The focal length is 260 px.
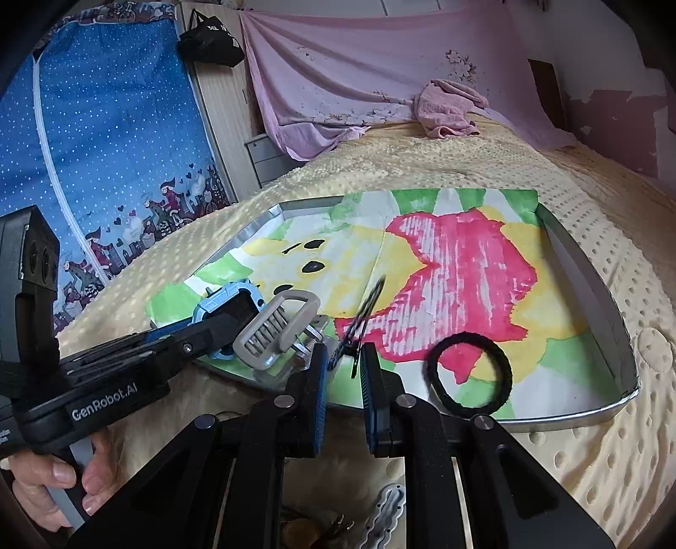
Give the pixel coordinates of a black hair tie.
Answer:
(469, 371)

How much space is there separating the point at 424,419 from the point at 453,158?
2.106 ft

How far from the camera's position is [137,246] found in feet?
2.24

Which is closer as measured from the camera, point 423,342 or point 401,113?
point 423,342

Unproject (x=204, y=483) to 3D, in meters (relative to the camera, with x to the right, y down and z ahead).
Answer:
(-0.033, 0.049, 0.043)

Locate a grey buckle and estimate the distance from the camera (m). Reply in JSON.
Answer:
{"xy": [279, 330], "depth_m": 0.135}

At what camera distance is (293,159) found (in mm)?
1167

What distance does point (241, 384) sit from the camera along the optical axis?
0.15 metres

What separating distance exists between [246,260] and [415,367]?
223 millimetres

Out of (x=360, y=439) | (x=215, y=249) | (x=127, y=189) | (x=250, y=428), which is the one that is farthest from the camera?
(x=127, y=189)

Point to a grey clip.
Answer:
[385,514]

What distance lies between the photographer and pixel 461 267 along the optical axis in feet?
0.69

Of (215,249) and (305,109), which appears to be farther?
(305,109)

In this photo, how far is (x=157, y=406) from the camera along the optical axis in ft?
0.47

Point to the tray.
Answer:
(592,279)

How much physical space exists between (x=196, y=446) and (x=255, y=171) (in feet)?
5.09

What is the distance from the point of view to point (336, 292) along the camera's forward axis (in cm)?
21.6

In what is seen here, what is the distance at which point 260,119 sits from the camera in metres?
1.28

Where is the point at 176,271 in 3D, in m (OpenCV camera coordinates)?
(-0.213, -0.017, 0.290)

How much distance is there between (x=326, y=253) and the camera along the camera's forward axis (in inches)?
10.63

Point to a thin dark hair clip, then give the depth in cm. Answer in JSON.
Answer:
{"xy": [364, 312], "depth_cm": 19.0}

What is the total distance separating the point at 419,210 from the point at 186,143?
3.439 feet
